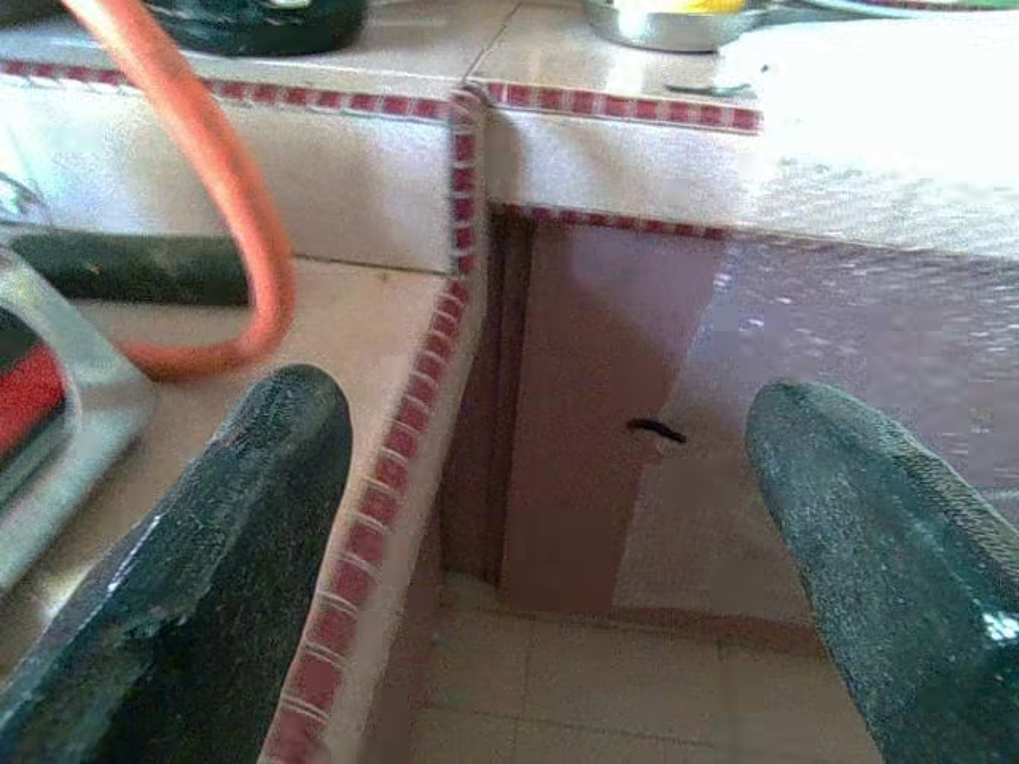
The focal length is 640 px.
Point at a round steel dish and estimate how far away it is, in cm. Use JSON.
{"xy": [677, 32], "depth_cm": 47.5}
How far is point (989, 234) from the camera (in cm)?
38.5
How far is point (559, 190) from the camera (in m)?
0.429
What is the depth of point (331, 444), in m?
0.088
